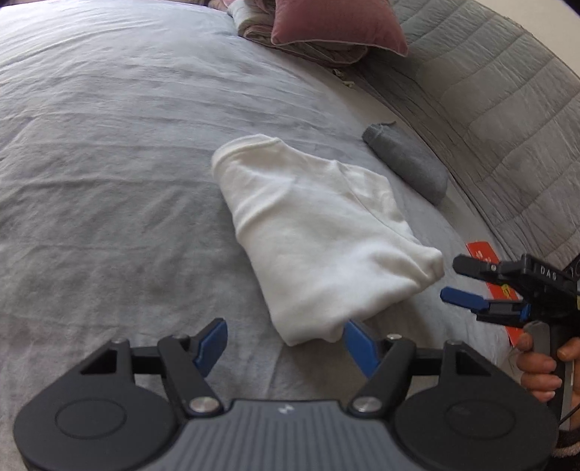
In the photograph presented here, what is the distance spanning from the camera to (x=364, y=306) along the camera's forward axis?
0.177m

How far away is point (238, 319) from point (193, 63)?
0.461m

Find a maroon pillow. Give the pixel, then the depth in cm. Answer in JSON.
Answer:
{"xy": [336, 21], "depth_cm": 60.3}

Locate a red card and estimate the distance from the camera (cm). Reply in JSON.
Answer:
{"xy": [482, 251], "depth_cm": 48.9}

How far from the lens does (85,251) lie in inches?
5.70

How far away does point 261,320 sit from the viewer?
0.179 metres

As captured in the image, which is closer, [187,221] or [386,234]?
[187,221]

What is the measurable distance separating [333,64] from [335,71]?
0.195ft

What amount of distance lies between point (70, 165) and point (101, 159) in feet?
0.099

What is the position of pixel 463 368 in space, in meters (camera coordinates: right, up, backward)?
(0.062, -0.045, -0.076)

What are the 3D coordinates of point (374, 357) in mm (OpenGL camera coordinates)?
(32, -46, -95)

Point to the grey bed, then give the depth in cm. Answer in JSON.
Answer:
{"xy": [101, 181], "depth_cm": 18.2}

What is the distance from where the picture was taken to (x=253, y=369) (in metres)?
0.155

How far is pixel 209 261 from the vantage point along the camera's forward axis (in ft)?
0.617

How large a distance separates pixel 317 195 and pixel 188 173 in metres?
0.114

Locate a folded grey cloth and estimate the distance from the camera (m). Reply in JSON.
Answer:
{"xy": [407, 162], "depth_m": 0.483}

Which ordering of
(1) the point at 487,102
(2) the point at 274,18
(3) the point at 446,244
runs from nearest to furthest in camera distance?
(3) the point at 446,244 → (1) the point at 487,102 → (2) the point at 274,18

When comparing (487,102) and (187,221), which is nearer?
(187,221)

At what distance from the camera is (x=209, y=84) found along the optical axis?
0.386 metres

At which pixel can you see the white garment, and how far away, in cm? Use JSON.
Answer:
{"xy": [318, 233], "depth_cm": 20.6}

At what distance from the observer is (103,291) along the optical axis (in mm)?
137

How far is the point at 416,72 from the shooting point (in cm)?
76.9
